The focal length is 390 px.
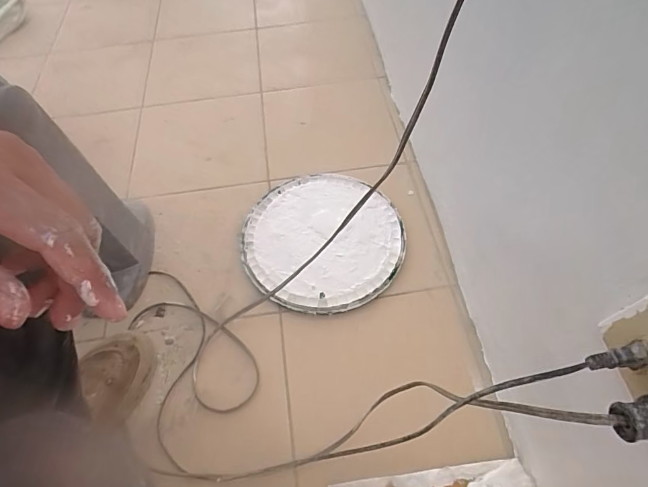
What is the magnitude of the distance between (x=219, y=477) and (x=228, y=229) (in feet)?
1.408

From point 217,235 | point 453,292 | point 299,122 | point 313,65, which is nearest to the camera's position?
point 453,292

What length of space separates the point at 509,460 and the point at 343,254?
0.395 m

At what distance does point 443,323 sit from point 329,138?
0.536 metres

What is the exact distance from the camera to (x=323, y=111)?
0.953 metres

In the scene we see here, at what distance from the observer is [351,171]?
853 mm

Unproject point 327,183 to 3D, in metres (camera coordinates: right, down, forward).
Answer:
(0.006, -0.125, 0.824)

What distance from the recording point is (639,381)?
0.309m

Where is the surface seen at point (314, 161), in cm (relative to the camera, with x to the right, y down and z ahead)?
(-2.5, -21.5, 102.3)

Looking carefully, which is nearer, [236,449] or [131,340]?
[236,449]

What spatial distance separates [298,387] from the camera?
62.3cm

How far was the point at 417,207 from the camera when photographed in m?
0.805

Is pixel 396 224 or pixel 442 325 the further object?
pixel 396 224

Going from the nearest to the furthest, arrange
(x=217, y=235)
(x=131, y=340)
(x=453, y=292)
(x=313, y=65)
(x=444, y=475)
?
(x=444, y=475), (x=131, y=340), (x=453, y=292), (x=217, y=235), (x=313, y=65)

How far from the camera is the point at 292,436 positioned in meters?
0.575

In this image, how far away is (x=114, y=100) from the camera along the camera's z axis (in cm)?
131.5

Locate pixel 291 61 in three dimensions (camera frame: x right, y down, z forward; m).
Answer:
(-0.094, -0.524, 1.128)

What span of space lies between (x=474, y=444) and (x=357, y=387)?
182 millimetres

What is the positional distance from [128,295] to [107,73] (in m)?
0.970

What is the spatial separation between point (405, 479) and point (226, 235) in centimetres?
51.8

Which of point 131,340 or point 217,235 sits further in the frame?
point 217,235

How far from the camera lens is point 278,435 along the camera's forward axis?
57.7cm

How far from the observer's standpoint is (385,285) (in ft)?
2.263
